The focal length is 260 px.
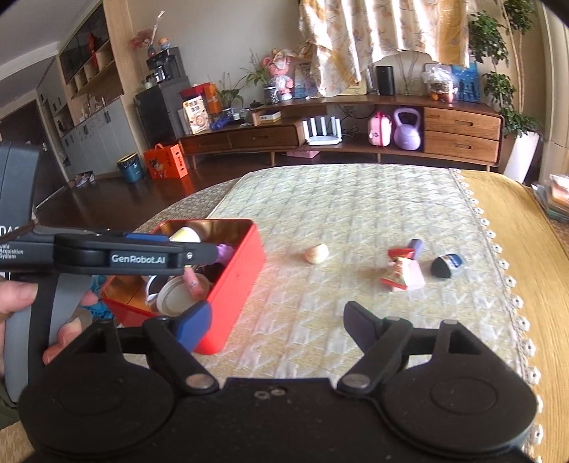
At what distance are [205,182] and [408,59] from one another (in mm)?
1794

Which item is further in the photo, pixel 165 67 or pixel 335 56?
pixel 165 67

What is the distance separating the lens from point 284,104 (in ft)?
5.522

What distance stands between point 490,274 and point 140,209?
2.184 metres

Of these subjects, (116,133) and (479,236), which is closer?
(479,236)

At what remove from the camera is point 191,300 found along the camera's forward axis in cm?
31.4

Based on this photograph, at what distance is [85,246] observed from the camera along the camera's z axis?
0.380 ft

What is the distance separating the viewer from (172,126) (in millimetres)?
2098

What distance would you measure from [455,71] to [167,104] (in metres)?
2.290

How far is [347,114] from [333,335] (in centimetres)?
188.7

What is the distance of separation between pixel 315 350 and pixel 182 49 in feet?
8.913

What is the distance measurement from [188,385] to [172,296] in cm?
30.2

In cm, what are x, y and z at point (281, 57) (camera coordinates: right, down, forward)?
(1.4, -135.3, 159.5)

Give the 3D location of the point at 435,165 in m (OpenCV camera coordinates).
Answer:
(0.983, -0.490, 1.418)

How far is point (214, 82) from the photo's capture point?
79.69 inches

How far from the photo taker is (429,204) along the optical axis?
1.390ft

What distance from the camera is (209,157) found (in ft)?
7.966

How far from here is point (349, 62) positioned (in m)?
1.394

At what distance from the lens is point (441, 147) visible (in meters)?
1.295

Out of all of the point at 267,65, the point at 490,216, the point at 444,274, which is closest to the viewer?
the point at 444,274

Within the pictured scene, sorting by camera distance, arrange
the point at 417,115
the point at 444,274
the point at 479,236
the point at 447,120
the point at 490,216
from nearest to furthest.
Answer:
the point at 444,274 < the point at 479,236 < the point at 490,216 < the point at 447,120 < the point at 417,115

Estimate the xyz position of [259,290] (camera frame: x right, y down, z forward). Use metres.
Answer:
(-0.027, 0.062, 0.348)

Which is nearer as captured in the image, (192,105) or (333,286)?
(333,286)
